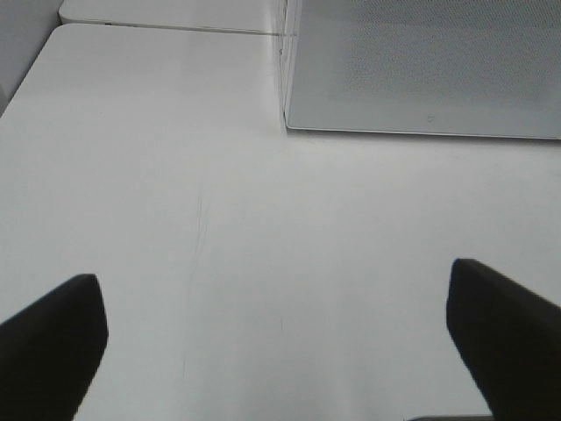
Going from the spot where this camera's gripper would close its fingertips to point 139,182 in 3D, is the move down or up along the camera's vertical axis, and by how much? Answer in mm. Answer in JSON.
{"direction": "up", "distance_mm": 41}

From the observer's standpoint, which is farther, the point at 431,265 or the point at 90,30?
the point at 90,30

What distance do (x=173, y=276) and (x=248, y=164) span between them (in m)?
0.168

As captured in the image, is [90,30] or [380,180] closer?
[380,180]

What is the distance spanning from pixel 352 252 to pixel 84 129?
35.9cm

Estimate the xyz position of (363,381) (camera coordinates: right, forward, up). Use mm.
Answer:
(69, 357, -155)

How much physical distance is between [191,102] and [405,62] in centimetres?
28.2

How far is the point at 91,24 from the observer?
709 mm

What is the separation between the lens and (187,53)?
0.670 metres

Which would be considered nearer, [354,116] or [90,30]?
[354,116]

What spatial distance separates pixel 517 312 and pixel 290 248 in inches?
13.87

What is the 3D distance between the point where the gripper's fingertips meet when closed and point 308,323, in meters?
0.282

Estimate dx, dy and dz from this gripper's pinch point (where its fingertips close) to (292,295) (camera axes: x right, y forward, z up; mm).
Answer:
(13, 284, -65)

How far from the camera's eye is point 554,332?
8.1cm

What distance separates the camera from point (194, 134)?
0.546 metres

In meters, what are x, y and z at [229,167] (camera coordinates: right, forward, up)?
(-0.059, 0.513, 0.029)

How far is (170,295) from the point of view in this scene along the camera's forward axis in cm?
39.8

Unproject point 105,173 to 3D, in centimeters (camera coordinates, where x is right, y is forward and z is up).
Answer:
(-19.7, 49.4, 2.1)

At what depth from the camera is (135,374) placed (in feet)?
1.148

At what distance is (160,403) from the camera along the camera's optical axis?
13.25 inches

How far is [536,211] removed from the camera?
0.494 metres

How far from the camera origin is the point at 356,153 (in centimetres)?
54.1

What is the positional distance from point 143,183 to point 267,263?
0.567ft

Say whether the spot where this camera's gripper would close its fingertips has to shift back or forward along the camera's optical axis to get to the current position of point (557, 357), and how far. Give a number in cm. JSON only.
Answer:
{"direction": "back", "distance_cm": 4.1}

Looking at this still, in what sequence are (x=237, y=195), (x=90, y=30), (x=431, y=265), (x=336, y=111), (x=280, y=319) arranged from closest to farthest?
1. (x=280, y=319)
2. (x=431, y=265)
3. (x=237, y=195)
4. (x=336, y=111)
5. (x=90, y=30)

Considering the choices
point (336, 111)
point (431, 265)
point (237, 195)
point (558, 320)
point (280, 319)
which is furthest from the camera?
point (336, 111)

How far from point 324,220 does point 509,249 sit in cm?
19.4
